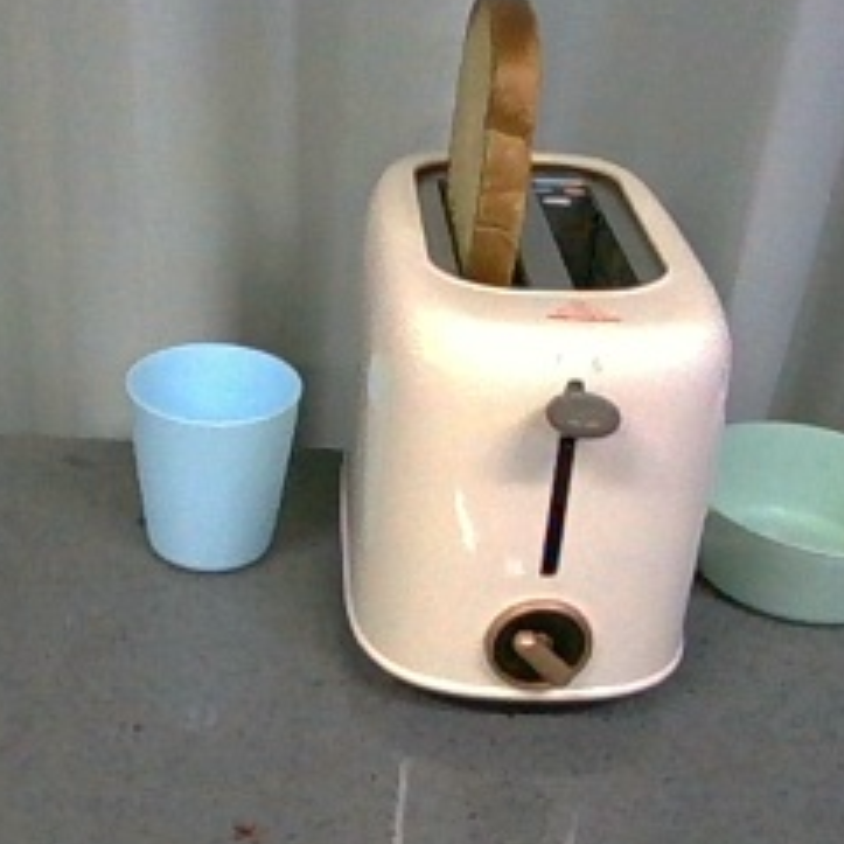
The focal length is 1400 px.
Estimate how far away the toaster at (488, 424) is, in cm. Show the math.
Physical span ≈ 13.0 cm
Edges: (360, 413), (716, 444)
Span in the image = √((716 - 360)² + (444 - 413)²) = 357 px
Depth = focal length · physical span / span in the image = 1400 · 13.0 / 357 = 51.0 cm
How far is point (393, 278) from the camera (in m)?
0.523
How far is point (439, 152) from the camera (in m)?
0.660
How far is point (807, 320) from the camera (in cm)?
72.8
